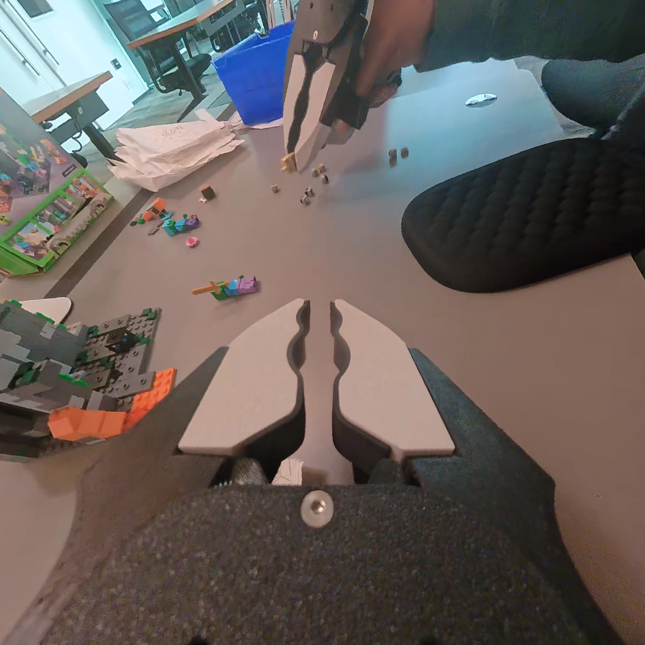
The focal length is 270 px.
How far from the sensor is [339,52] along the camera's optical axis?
219 millimetres

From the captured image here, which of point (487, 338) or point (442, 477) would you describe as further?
point (487, 338)

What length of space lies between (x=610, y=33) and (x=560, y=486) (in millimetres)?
318

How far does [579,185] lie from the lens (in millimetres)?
203

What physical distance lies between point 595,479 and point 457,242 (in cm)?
15.7

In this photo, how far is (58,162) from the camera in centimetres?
42.6

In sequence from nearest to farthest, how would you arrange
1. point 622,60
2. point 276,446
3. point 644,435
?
point 276,446
point 644,435
point 622,60

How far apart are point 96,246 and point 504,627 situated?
1.793 feet

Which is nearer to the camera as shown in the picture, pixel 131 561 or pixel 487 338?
pixel 131 561

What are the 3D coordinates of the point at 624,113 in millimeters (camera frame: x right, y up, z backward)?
(228, 158, -204)

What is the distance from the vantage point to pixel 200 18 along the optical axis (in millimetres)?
2159

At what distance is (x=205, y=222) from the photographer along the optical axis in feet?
1.189

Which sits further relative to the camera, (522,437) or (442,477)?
(522,437)

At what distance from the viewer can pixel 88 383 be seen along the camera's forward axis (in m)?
0.242

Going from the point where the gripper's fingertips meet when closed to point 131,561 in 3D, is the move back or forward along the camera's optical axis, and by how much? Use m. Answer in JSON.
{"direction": "back", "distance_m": 0.101}

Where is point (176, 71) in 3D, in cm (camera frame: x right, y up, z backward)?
(-139.4, 239.2, -257.8)

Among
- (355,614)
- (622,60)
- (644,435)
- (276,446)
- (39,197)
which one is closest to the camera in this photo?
(355,614)

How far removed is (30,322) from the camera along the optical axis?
23.6 centimetres

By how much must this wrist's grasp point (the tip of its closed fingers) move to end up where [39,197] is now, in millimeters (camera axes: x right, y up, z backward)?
(-418, 175, -257)

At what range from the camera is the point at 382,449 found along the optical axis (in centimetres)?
6.4

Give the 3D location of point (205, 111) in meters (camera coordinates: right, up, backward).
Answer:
(-0.298, 0.537, -0.688)

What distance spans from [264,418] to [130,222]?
0.484 m

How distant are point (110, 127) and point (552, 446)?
5980 millimetres

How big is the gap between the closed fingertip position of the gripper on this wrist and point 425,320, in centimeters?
9.3

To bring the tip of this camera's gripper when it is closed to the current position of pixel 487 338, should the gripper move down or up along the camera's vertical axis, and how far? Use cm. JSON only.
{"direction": "down", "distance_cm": 2.0}

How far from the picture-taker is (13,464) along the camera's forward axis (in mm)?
221

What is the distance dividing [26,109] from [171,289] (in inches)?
87.16
